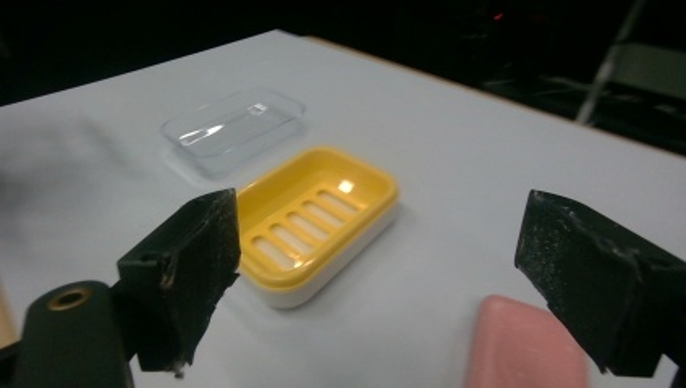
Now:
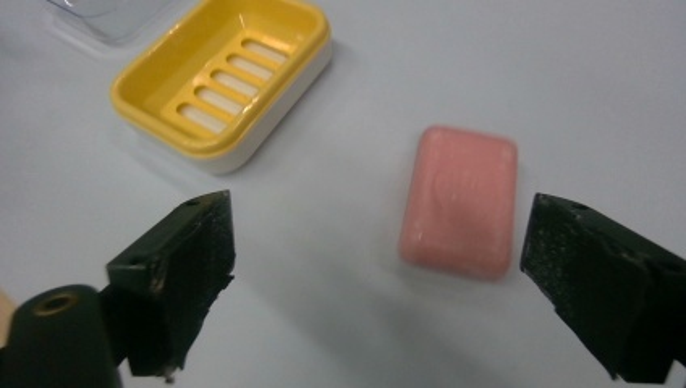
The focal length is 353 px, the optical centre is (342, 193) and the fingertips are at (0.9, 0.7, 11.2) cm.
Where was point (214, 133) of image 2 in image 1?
[281, 268]
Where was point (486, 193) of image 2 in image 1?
[555, 376]
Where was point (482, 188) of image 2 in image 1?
[551, 370]
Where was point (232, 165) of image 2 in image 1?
[293, 302]
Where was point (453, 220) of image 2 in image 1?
out of view
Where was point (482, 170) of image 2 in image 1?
[549, 350]
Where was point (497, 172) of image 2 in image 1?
[564, 355]
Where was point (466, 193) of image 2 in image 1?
[534, 373]
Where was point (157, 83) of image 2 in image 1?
[241, 215]
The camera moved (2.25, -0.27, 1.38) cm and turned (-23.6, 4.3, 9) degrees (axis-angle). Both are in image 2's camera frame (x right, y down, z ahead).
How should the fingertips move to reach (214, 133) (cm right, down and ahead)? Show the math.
In image 1: (281, 268)
Lens distortion: small
With the camera's turn undone = (281, 268) rotated by (23.6, -4.3, -9) degrees = (255, 132)
Parallax in x = 255 - 214 = 41 px
Pixels from centre = 255 - 342 = -87 px
Depth = (focal length × move right - pixels from centre × move ahead) / parallax = (353 × 2.25 - (-87) × 1.38) / 41 = (794.25 - (-120.06)) / 41 = 914.31 / 41 = 22.3 cm
Right of the camera = (x - centre x) × depth / focal length = (214 - 342) × 22.3 / 353 = -8.1 cm
Down from the camera = (y - centre y) × depth / focal length = (133 - 193) × 22.3 / 353 = -3.8 cm
From the fingertips = (right, down, depth) - fingertips = (-8.1, -3.8, 22.3) - (0.9, 0.7, 11.2) = (-9.0, -4.5, 11.1) cm
Between the fingers? no
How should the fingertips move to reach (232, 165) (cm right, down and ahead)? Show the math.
In image 1: (293, 302)
Lens distortion: small
With the camera's turn undone = (293, 302) rotated by (23.6, -4.3, -9) degrees = (274, 162)
Parallax in x = 274 - 232 = 42 px
Pixels from centre = 274 - 342 = -68 px
Depth = (focal length × move right - pixels from centre × move ahead) / parallax = (353 × 2.25 - (-68) × 1.38) / 42 = (794.25 - (-93.84)) / 42 = 888.09 / 42 = 21.1 cm
Right of the camera = (x - centre x) × depth / focal length = (232 - 342) × 21.1 / 353 = -6.6 cm
Down from the camera = (y - centre y) × depth / focal length = (165 - 193) × 21.1 / 353 = -1.7 cm
From the fingertips = (right, down, depth) - fingertips = (-6.6, -1.7, 21.1) - (0.9, 0.7, 11.2) = (-7.5, -2.4, 9.9) cm
Between the fingers? no
